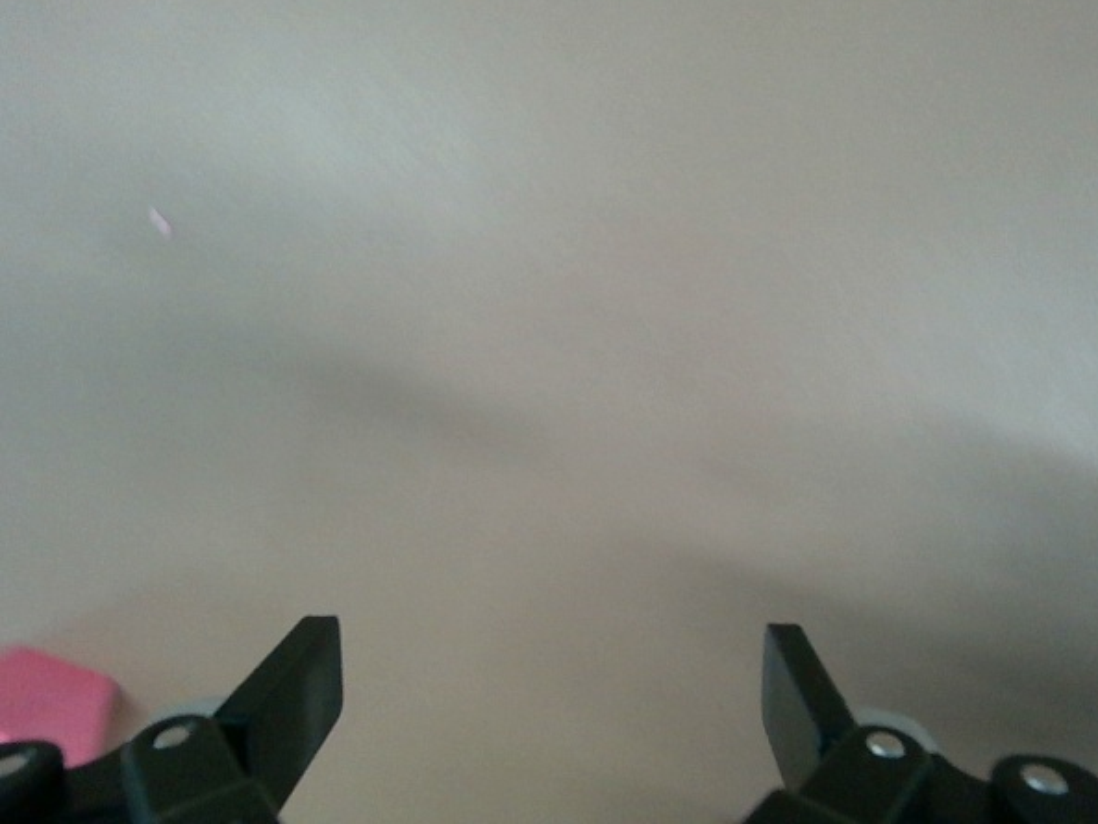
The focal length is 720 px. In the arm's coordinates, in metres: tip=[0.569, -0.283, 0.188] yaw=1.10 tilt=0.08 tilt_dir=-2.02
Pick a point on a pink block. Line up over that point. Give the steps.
Pink block: at (49, 695)
Where the gripper would land: (611, 476)
Gap right in the picture ≈ -0.297 m
Gap up in the picture ≈ -0.111 m
Picture right, in the arm's axes = (cos(yaw), sin(yaw)) = (cos(1.10), sin(1.10)) = (0.454, 0.891)
Picture up, in the arm's axes = (-sin(yaw), cos(yaw)) = (-0.891, 0.454)
Move = gap right × picture right + gap up × picture up = -0.297 × (0.454, 0.891) + (-0.111) × (-0.891, 0.454) = (-0.036, -0.315) m
Target = tip + move = (0.569, -0.283) + (-0.036, -0.315) = (0.533, -0.598) m
Length of the move = √((-0.036)² + (-0.315)²) = 0.317 m
Lined up before moving (within 0.02 m)? 0.317 ≥ 0.02, so no
